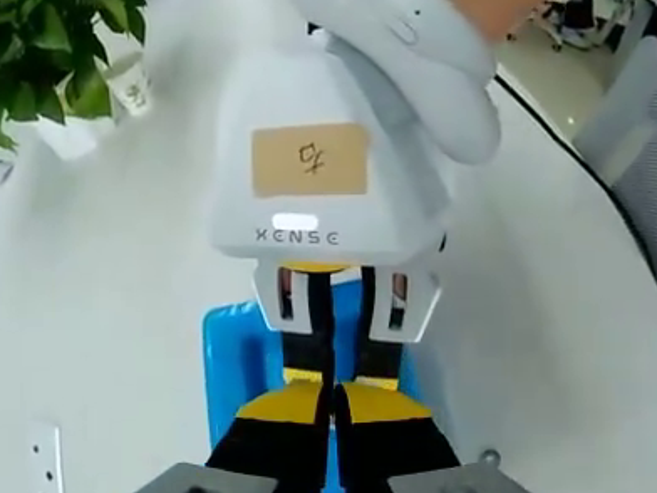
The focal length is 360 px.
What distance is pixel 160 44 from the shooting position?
0.611m

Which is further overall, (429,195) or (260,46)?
(260,46)

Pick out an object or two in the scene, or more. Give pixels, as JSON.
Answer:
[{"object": "washer", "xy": [491, 460]}]

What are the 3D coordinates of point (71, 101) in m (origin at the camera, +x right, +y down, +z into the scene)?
(-0.315, -0.170, 0.319)

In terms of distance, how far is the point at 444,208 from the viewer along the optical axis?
94mm

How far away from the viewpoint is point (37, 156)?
0.477 m

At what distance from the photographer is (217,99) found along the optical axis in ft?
1.438

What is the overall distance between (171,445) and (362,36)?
0.284m

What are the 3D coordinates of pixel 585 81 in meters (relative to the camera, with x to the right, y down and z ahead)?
(1.482, -0.915, 1.463)

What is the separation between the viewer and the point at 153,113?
1.487 feet

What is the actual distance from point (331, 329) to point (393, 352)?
3.4 centimetres

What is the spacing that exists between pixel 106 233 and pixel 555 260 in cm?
45.1

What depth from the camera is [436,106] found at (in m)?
0.064

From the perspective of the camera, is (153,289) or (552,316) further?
(153,289)

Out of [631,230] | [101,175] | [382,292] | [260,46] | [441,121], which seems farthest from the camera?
[260,46]

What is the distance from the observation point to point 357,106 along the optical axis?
71 millimetres

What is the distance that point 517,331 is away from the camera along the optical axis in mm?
232

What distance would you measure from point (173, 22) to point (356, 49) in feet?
2.862
